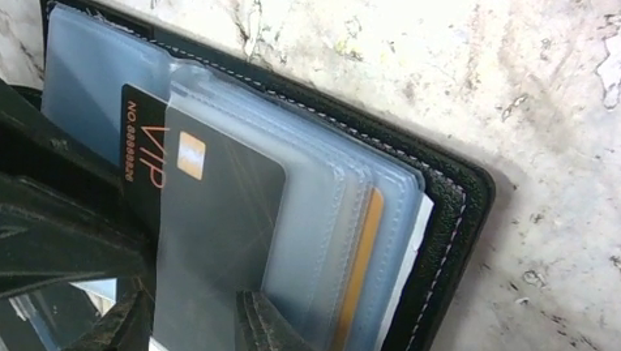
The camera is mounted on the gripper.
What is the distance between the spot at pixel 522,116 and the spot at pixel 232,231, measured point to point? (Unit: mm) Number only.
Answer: 71
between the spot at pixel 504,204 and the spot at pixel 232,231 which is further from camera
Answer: spot at pixel 232,231
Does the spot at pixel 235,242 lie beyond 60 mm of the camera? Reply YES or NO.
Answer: YES
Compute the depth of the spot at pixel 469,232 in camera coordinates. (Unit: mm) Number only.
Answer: 112
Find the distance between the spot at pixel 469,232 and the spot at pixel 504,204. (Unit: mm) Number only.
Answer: 8
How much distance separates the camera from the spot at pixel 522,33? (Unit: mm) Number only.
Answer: 103
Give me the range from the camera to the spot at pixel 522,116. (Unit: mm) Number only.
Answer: 106
